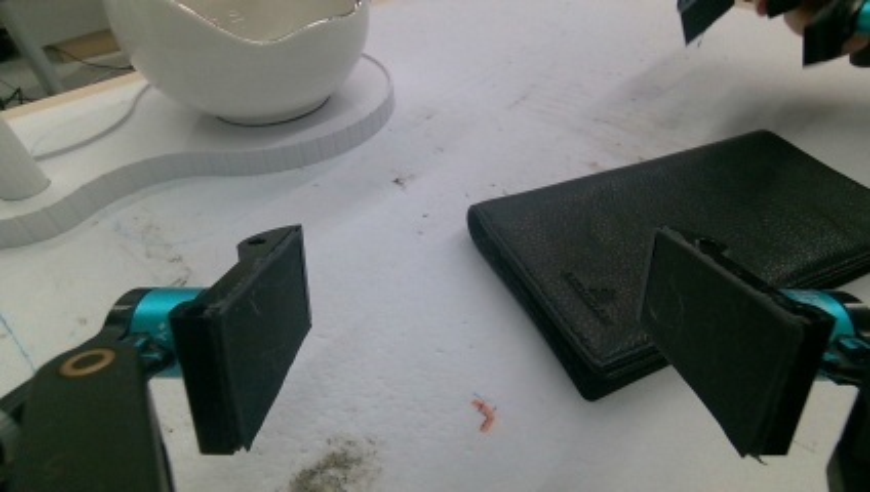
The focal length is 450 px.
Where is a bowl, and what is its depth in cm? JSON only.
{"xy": [249, 58], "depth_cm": 21.2}
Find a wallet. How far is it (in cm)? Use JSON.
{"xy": [741, 189], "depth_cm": 21.1}
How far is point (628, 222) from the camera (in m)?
0.19
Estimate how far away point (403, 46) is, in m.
0.40
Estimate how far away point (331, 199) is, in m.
0.23
